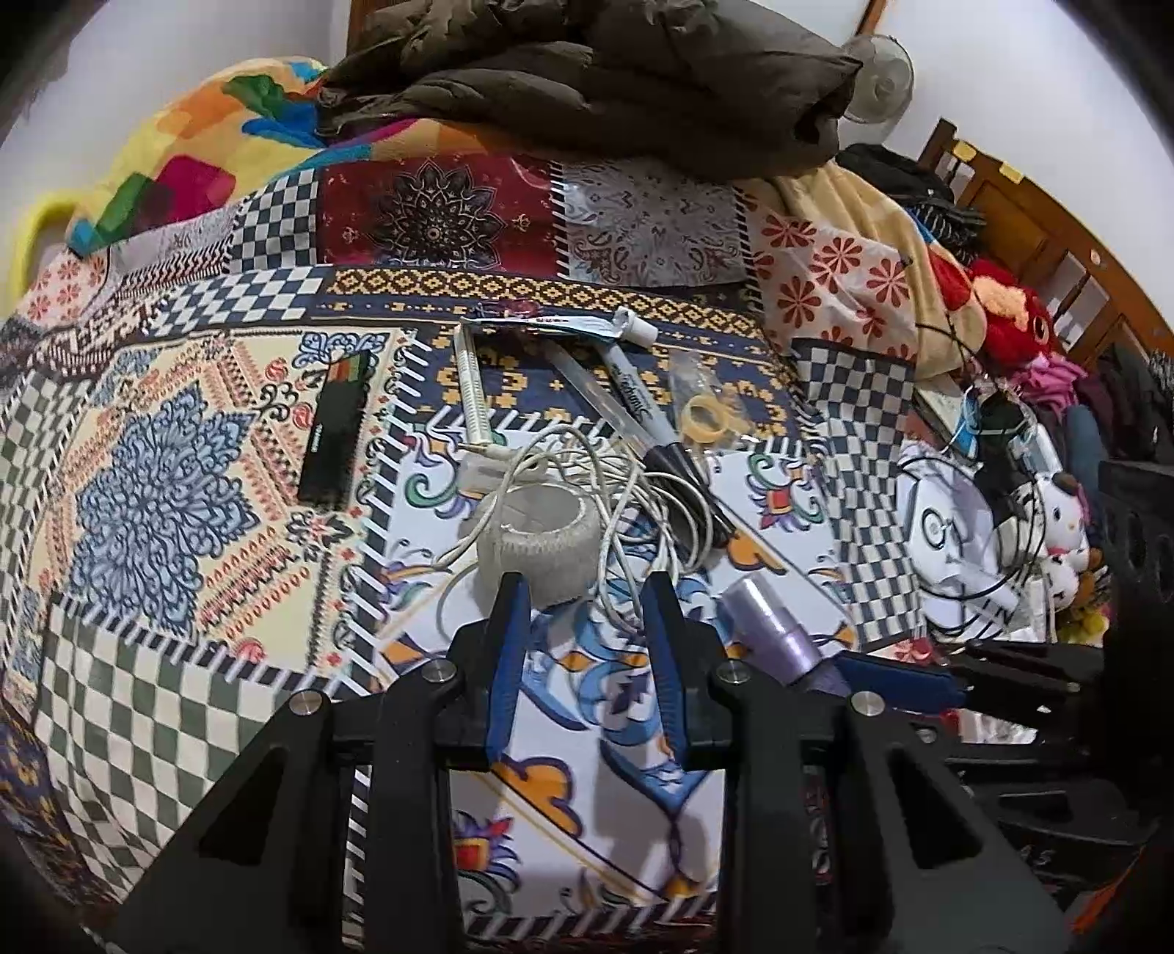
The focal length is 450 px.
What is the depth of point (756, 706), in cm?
6.6
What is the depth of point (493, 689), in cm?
7.5
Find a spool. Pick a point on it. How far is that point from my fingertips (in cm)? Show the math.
Where the fingertips would meet: at (587, 590), depth ~ 13.1 cm
Spool: at (548, 531), depth ~ 15.1 cm
Ahead = object depth - fingertip depth = 15.1 - 13.1 = 2.0 cm
Right of the fingertips ~ -1.3 cm
Down from the fingertips ~ -1.5 cm
Straight-line distance = sqrt(ahead**2 + right**2 + down**2) = sqrt(2.0**2 + (-1.3)**2 + (-1.5)**2) = 2.8 cm
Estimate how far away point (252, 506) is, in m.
0.15
